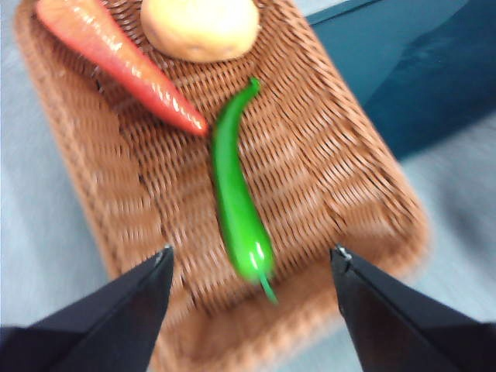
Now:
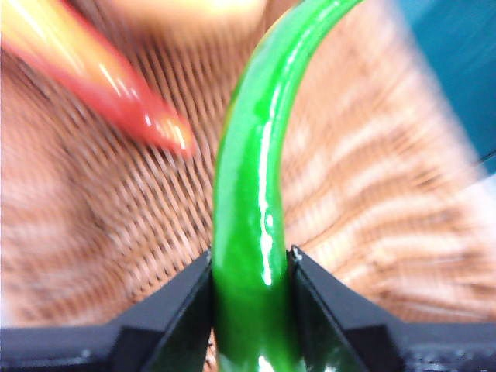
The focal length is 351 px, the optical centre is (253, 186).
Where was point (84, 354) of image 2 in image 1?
on the gripper
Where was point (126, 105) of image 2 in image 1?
[167, 106]
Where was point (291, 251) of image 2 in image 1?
on the gripper
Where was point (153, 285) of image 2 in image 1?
[179, 229]
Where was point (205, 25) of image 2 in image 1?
[218, 58]
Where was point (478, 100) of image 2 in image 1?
[406, 110]
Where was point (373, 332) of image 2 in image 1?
on the gripper
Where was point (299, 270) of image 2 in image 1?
on the gripper
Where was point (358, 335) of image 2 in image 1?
on the gripper
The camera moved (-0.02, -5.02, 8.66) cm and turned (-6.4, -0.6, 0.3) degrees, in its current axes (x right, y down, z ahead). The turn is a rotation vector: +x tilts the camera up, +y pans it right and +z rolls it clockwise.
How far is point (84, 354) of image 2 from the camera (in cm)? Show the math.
Match in image 1: it moves with the camera, so can't triangulate
Depth by eye ≈ 5.2 cm
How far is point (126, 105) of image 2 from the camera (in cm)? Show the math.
Match in image 1: (167, 106)
Lens distortion: small
With the camera's turn undone = (167, 106) rotated by (6.4, 0.6, -0.3) degrees = (168, 64)
Disparity in x = 168 − 126 = 42 px
Pixels from centre = 168 − 253 = -85 px
Depth = (focal length × move right − pixels from centre × move ahead) / disparity = (351 × (-0.02) − (-85) × 8.66) / 42 = (-7.02 − (-736.1)) / 42 = 729.08 / 42 = 17.4 cm
